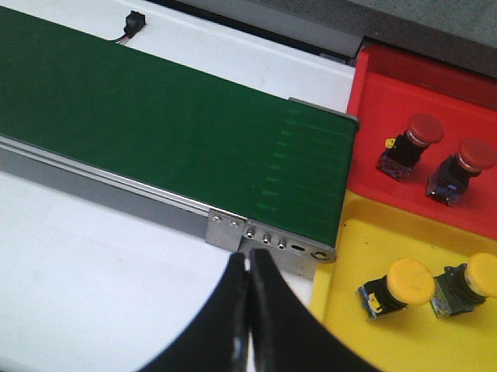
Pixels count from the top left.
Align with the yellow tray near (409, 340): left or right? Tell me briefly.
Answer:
right
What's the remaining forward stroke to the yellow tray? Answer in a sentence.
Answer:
It's 177 millimetres.
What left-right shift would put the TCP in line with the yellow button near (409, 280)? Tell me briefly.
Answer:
From here, 122 millimetres to the right.
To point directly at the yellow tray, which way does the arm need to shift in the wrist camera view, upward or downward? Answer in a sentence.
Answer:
Head down to aim at the yellow tray.
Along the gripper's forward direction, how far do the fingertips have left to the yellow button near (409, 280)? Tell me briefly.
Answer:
154 millimetres.
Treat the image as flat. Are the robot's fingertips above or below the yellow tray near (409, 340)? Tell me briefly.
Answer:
The robot's fingertips appear above the yellow tray near (409, 340) in the image.
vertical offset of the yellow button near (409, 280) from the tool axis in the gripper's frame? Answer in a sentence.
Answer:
Shift 109 millimetres down.
